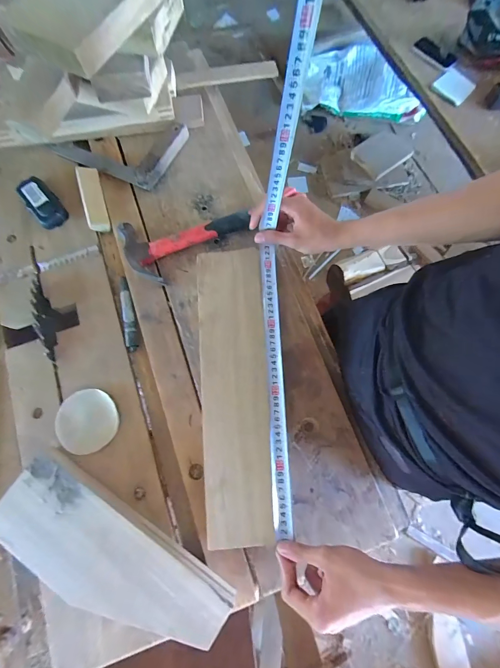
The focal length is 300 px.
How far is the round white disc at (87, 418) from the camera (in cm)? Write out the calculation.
Edge pixels: (86, 388), (86, 455)
Actual size ≈ 10.1 cm
Apparent size = 455 - 388 = 67 px
Distance from the camera = focal length × actual size / apparent size = 300 × 10.1 / 67 = 45.2 cm
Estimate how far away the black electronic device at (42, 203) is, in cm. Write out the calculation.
Edge pixels: (23, 180), (60, 226)
Actual size ≈ 10.8 cm
Apparent size = √((60 - 23)² + (226 - 180)²) = 59 px
Distance from the camera = focal length × actual size / apparent size = 300 × 10.8 / 59 = 54.9 cm
